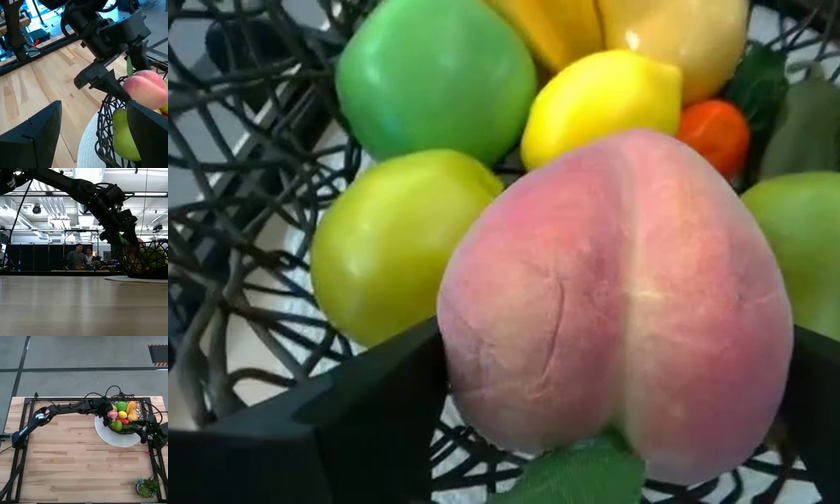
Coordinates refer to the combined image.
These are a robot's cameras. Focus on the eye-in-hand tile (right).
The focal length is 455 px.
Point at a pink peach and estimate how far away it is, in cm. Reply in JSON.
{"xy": [626, 301], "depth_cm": 8.0}
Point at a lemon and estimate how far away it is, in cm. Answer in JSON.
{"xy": [598, 101], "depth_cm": 16.1}
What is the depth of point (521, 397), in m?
0.081
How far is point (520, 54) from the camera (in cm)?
17.8
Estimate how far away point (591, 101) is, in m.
0.161
